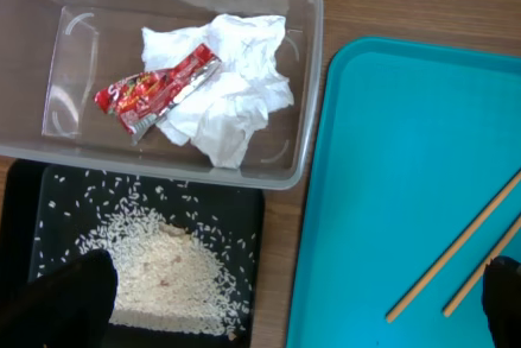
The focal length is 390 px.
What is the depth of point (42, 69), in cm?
42.8
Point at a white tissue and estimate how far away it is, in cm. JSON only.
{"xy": [232, 93], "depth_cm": 41.4}
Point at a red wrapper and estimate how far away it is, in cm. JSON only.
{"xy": [159, 90], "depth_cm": 40.3}
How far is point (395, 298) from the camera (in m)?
0.416
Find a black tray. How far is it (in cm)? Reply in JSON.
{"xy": [21, 217], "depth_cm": 41.4}
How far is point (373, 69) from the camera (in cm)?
43.2
